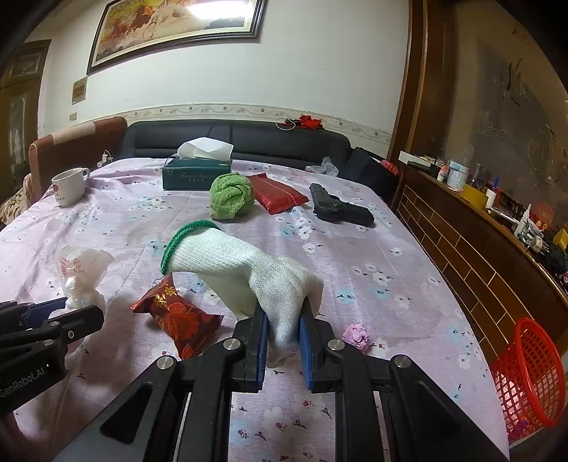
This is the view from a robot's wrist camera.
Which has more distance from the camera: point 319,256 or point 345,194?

point 345,194

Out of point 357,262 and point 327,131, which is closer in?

point 357,262

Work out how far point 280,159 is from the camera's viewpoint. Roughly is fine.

1342 millimeters

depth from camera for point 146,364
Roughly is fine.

126 millimeters

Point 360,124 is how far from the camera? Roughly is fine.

1406 millimeters

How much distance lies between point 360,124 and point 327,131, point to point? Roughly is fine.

303 millimeters

